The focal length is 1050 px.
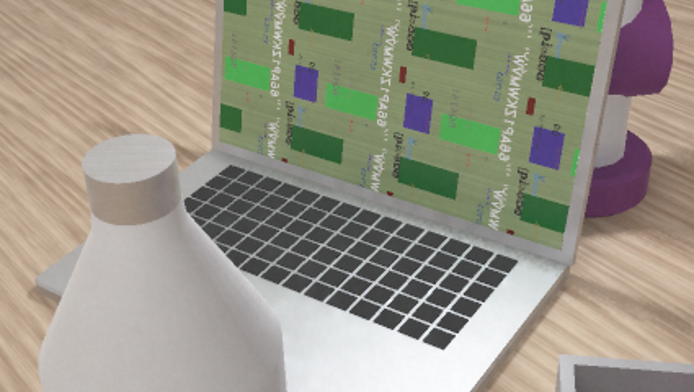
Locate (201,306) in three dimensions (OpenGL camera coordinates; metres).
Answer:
(-0.048, -0.036, -0.342)

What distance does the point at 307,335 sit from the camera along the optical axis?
709 mm

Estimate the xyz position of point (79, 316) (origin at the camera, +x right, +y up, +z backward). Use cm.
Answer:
(-8.9, -4.0, -34.3)

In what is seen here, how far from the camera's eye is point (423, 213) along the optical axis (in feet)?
2.691

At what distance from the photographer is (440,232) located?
80.4 centimetres

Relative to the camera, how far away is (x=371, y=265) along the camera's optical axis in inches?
30.34

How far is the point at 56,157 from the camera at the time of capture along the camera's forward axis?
0.937m

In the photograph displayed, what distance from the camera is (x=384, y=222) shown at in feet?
2.673

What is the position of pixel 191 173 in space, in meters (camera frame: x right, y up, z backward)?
(-0.131, 0.019, -0.884)

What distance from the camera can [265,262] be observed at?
777 mm

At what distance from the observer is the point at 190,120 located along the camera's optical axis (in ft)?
3.236

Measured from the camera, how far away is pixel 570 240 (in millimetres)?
761
